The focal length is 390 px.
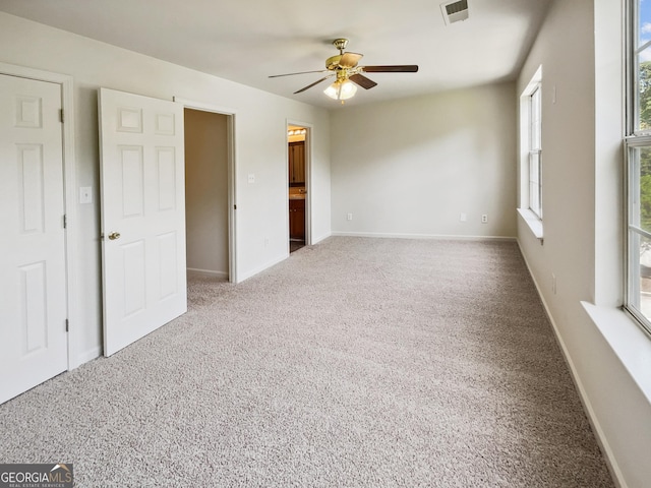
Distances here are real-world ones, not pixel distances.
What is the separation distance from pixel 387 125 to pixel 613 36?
5.49 meters

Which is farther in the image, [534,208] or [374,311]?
[534,208]

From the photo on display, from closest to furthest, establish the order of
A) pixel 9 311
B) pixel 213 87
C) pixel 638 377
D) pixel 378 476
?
pixel 638 377 → pixel 378 476 → pixel 9 311 → pixel 213 87

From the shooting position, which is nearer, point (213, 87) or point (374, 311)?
point (374, 311)

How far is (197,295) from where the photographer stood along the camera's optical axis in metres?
4.27

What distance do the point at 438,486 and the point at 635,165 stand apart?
5.36 ft

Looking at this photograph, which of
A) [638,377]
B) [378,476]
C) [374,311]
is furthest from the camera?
[374,311]

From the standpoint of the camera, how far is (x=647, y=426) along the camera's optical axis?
1258 millimetres

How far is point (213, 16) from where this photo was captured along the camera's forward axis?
110 inches

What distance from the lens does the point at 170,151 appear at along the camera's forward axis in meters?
3.44

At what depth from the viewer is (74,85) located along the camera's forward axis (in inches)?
107

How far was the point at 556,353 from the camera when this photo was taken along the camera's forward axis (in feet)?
8.63

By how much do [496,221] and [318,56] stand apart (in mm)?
4332

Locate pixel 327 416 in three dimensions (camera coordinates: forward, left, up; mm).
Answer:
(2055, -8, -908)

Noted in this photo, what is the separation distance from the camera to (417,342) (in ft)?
9.64

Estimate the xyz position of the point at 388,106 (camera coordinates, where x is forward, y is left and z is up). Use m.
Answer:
(7.07, -1.13, 2.50)

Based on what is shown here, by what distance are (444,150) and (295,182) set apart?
2.87 meters

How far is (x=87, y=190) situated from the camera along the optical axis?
285 cm

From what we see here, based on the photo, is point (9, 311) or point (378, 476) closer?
point (378, 476)

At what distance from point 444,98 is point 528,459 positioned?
612cm

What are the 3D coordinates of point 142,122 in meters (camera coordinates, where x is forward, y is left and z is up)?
(3.14, 1.47, 0.98)

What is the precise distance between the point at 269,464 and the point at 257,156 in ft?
13.4

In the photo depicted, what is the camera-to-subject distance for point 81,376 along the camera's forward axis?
102 inches
